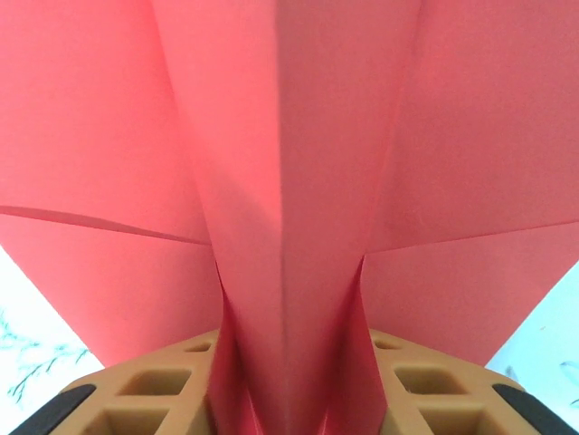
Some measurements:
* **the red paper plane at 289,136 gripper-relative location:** left 0.1 centimetres, up 5.8 centimetres, back 1.3 centimetres
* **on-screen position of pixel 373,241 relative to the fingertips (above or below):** above
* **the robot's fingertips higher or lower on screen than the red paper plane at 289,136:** lower
